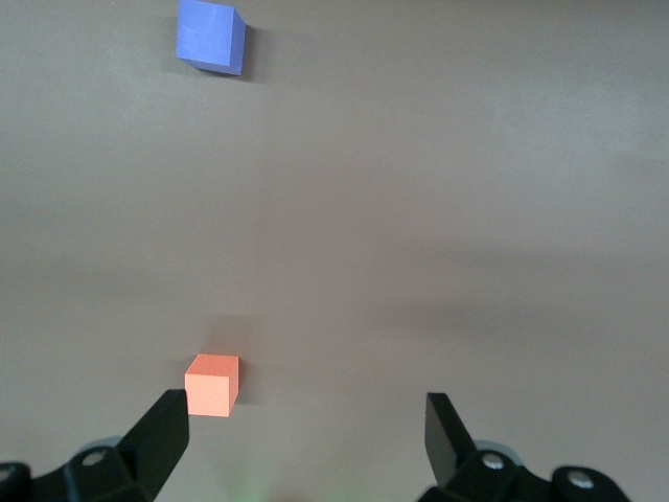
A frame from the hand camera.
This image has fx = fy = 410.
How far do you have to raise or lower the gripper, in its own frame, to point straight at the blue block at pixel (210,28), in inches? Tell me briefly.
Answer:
Shift 10.7in up.
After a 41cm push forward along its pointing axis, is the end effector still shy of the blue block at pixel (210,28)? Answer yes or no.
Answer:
no
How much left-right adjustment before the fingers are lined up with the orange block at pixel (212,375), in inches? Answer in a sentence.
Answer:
To line the gripper up with the orange block at pixel (212,375), it needs to move 6.1in to the left.
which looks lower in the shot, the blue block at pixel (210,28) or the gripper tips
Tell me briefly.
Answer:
In the shot, the gripper tips appear lower than the blue block at pixel (210,28).
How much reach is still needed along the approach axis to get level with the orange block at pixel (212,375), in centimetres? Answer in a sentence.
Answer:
Projected onto the approach axis, the distance from the fingertips to the orange block at pixel (212,375) comes to 37.3cm.
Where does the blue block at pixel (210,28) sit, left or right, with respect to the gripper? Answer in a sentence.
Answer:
From the hand's current position, the blue block at pixel (210,28) is to the left.
